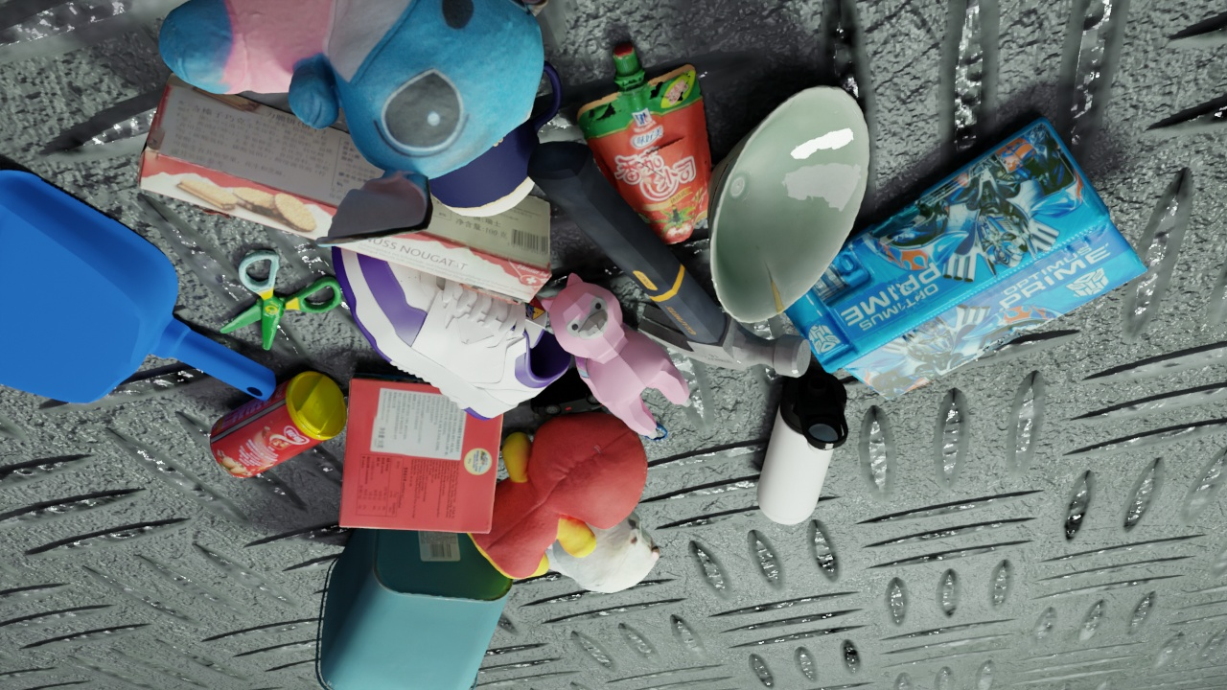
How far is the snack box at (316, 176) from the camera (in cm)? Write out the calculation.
Edge pixels: (149, 131), (550, 251)
Physical size ≈ 29.3 cm
Size in the image = √((550 − 149)² + (251 − 131)²) = 419 px
Focal length ≈ 880 px
Distance from the camera = focal length × physical size / size in the image = 880 × 29.3 / 419 = 61.5 cm
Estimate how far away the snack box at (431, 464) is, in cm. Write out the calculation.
Edge pixels: (344, 452), (500, 452)
Physical size ≈ 14.8 cm
Size in the image = 500 − 344 = 156 px
Distance from the camera = focal length × physical size / size in the image = 880 × 14.8 / 156 = 83.5 cm
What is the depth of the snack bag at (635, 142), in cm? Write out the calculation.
Edge pixels: (631, 44), (658, 235)
Physical size ≈ 13.6 cm
Size in the image = √((658 − 631)² + (235 − 44)²) = 193 px
Distance from the camera = focal length × physical size / size in the image = 880 × 13.6 / 193 = 62.0 cm
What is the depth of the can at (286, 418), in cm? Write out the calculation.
Edge pixels: (214, 457), (342, 392)
Physical size ≈ 13.7 cm
Size in the image = √((342 − 214)² + (457 − 392)²) = 144 px
Distance from the camera = focal length × physical size / size in the image = 880 × 13.7 / 144 = 83.7 cm
